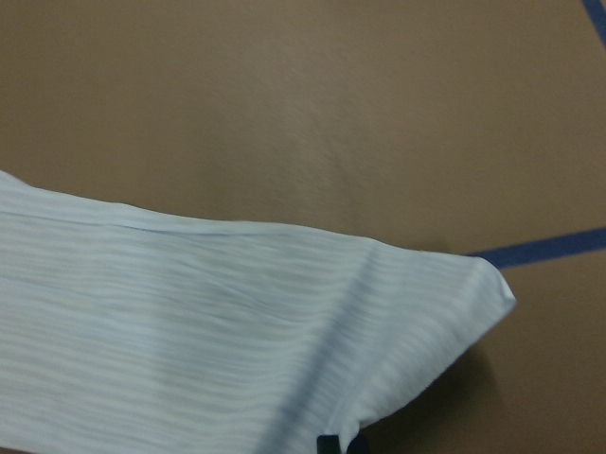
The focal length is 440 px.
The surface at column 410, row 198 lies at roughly 8.6 inches from the camera.
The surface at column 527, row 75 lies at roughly 9.3 inches from the camera.
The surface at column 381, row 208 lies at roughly 8.6 inches from the camera.
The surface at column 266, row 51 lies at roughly 10.1 inches from the camera.
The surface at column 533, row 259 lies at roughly 8.0 inches from the camera.
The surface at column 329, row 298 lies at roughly 8.0 inches from the camera.
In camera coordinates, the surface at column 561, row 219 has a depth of 8.2 inches.
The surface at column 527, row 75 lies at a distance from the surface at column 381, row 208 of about 4.4 inches.
